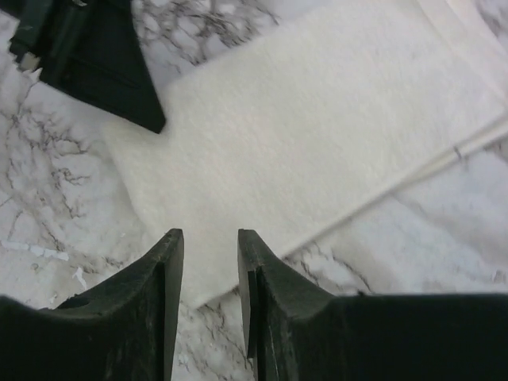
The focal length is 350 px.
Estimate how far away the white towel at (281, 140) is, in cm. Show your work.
True size ≈ 30.8 cm
Endpoints: (142, 219), (485, 26)
Size in the image = √((485 - 142)² + (219 - 26)²) = 394 px
Depth = focal length × true size / size in the image = 350 × 30.8 / 394 = 27.4 cm
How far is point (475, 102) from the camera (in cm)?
25.3
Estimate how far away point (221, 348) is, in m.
0.23
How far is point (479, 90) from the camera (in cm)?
25.5
